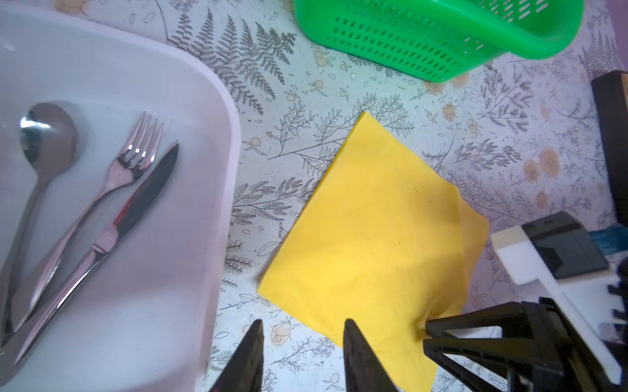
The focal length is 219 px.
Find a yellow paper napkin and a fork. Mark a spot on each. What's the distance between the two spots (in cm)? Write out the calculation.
Yellow paper napkin: pixel (373, 221), depth ≈ 22.1 cm
Fork: pixel (136, 156), depth ≈ 17.6 cm
Difference across the image ≈ 21.2 cm
Depth difference = 22.1 - 17.6 = 4.5 cm
Straight-line distance = √(difference across the image² + depth difference²) = √(21.2² + 4.5²) = 21.7 cm
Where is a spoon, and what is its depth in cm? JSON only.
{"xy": [44, 136], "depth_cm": 14.9}
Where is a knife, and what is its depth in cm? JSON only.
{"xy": [142, 197], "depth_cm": 17.2}
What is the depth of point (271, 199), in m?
0.200
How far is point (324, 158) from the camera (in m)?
0.217
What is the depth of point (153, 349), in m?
0.167
